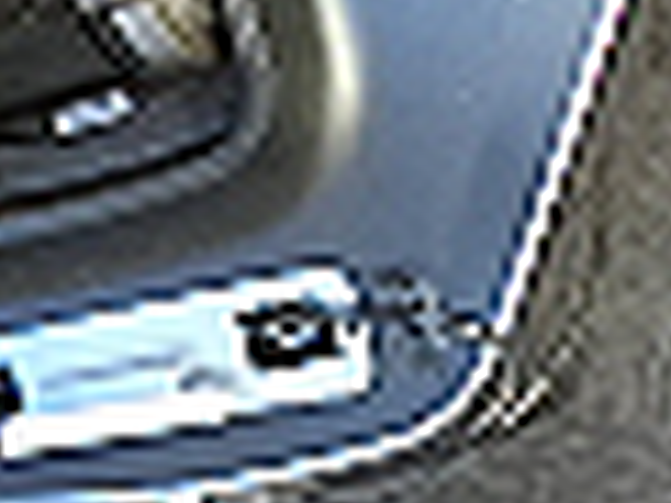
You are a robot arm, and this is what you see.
<question>Looking at this photo, is the surface at [95, 128] farther from the camera than the surface at [296, 95]?
(a) No
(b) Yes</question>
<answer>b</answer>
<question>Looking at this photo, is the surface at [430, 150] farther from the camera than the surface at [16, 184]?
(a) No
(b) Yes</question>
<answer>a</answer>
<question>Looking at this photo, is the surface at [16, 463] farther from the camera than the surface at [575, 273]?
(a) No
(b) Yes</question>
<answer>a</answer>
<question>Camera distance of the surface at [575, 497]?
(a) 5 inches
(b) 9 inches
(c) 28 inches
(d) 16 inches</question>
<answer>c</answer>
